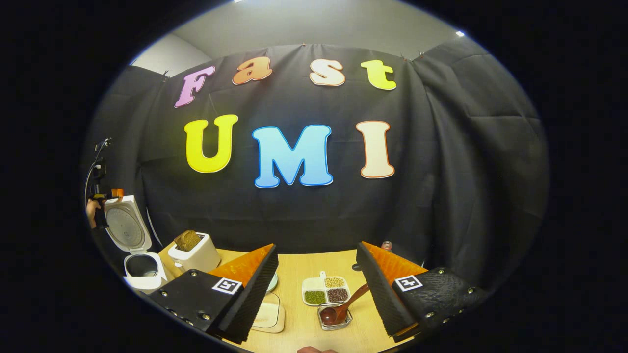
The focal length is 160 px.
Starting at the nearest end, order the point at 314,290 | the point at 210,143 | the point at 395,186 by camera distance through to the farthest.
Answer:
the point at 314,290
the point at 210,143
the point at 395,186

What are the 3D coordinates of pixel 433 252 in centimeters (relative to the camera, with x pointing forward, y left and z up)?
(59.1, -65.5, -45.9)

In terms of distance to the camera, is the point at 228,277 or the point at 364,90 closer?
the point at 228,277

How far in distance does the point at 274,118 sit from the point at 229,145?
9.58 inches

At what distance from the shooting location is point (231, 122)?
1.966 ft

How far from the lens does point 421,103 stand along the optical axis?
658 mm

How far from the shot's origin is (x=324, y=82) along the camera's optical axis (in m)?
0.649

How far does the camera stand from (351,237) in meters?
0.695

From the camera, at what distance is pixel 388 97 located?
683mm

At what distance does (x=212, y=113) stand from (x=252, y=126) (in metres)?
0.247

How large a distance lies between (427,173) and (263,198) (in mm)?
814

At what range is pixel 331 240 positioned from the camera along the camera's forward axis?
690mm

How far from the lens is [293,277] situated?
1.548ft

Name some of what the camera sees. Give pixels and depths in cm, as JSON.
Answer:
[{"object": "divided grain dish", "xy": [326, 291], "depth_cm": 38.0}, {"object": "tabletop", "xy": [303, 267], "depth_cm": 53.3}]

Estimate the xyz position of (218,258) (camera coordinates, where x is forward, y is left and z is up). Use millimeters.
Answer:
(499, 421, -384)

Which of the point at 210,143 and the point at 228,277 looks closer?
the point at 228,277

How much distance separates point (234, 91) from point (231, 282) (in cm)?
84.7

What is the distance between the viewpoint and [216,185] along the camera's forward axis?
2.032 feet
